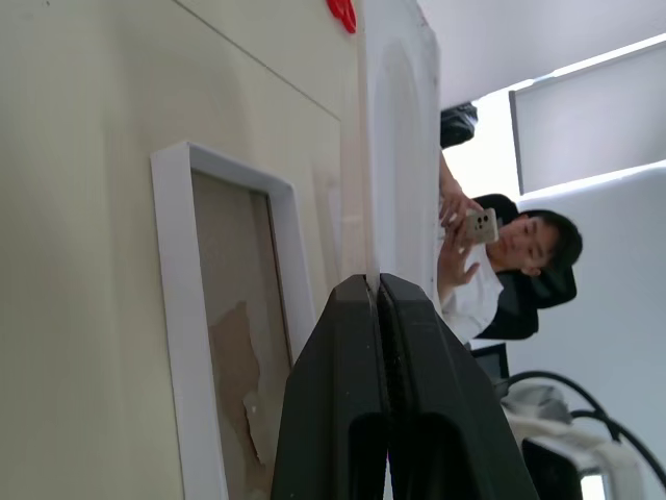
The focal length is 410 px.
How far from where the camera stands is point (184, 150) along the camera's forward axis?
0.17 metres

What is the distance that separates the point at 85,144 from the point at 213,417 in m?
0.12

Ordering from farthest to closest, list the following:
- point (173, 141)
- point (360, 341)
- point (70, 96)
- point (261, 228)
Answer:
point (261, 228)
point (173, 141)
point (70, 96)
point (360, 341)

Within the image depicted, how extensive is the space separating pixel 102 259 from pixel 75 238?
0.01 meters

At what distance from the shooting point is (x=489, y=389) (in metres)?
0.06

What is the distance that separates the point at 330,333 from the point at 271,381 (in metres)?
0.16

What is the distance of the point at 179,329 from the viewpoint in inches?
6.52

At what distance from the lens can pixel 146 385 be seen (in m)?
0.15

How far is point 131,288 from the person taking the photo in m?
0.15

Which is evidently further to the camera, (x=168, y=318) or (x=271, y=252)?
(x=271, y=252)

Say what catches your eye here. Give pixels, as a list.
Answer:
- person (478,293)

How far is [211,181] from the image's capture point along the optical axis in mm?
207

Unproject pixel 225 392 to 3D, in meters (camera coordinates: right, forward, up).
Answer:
(-0.048, 0.185, -0.062)

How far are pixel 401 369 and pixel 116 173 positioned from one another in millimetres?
142

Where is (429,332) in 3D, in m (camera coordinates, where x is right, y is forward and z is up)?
(0.016, 0.070, -0.013)

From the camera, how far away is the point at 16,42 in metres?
0.13

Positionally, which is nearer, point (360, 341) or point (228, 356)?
point (360, 341)

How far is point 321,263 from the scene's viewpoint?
304 millimetres
